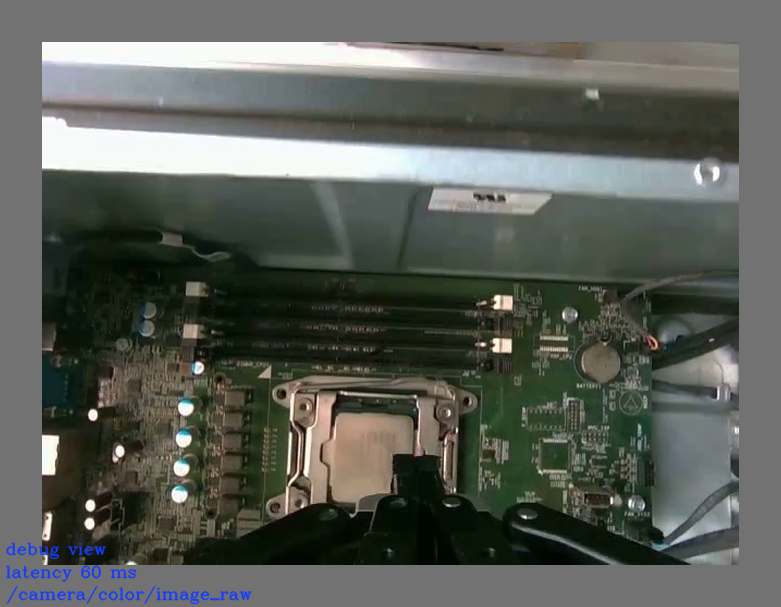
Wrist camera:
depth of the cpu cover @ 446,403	0.213 meters.
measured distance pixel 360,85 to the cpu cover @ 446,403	0.166 meters.
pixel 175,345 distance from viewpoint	0.218 meters.
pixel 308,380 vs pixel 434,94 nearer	Pixel 434,94.
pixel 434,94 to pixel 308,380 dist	0.167 meters.
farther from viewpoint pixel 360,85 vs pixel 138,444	Pixel 138,444.
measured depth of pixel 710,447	0.235 meters.
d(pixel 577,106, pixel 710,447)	0.242 meters.
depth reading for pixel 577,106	0.076 meters.
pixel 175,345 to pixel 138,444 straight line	0.052 meters.
